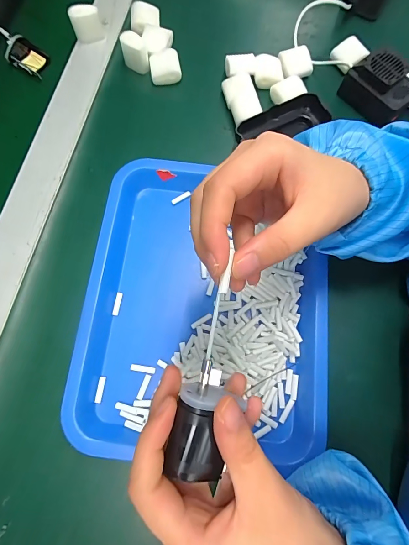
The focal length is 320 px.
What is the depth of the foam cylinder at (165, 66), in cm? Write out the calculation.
Edges: (167, 48), (167, 85)
Actual size ≈ 4.6 cm
Size in the image = 85 - 48 = 37 px
Depth = focal length · actual size / size in the image = 320 · 4.6 / 37 = 39.8 cm
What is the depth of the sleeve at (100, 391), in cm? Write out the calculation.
Edges: (103, 376), (97, 403)
Actual size ≈ 2.6 cm
Size in the image = √((103 - 97)² + (403 - 376)²) = 28 px
Depth = focal length · actual size / size in the image = 320 · 2.6 / 28 = 29.7 cm
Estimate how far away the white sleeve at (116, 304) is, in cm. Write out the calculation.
Edges: (120, 292), (114, 316)
Actual size ≈ 2.5 cm
Size in the image = √((120 - 114)² + (316 - 292)²) = 25 px
Depth = focal length · actual size / size in the image = 320 · 2.5 / 25 = 32.0 cm
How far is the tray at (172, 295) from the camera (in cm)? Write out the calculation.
Edges: (130, 162), (130, 459)
Actual size ≈ 28.9 cm
Size in the image = 459 - 162 = 297 px
Depth = focal length · actual size / size in the image = 320 · 28.9 / 297 = 31.1 cm
